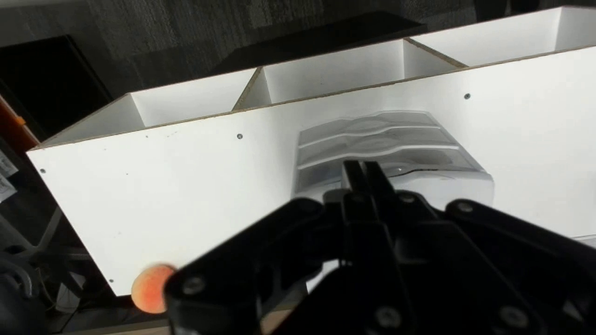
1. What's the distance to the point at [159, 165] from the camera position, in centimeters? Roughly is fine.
The z-distance from the camera to the point at [159, 165] is 49 cm.
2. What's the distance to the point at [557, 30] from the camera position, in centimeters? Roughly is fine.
The z-distance from the camera to the point at [557, 30] is 67 cm.
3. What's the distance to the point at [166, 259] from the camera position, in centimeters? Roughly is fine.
The z-distance from the camera to the point at [166, 259] is 57 cm.
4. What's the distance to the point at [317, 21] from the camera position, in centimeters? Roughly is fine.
The z-distance from the camera to the point at [317, 21] is 113 cm.
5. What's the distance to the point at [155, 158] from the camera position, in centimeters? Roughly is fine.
The z-distance from the camera to the point at [155, 158] is 48 cm.
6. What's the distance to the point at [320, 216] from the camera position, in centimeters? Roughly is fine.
The z-distance from the camera to the point at [320, 216] is 12 cm.
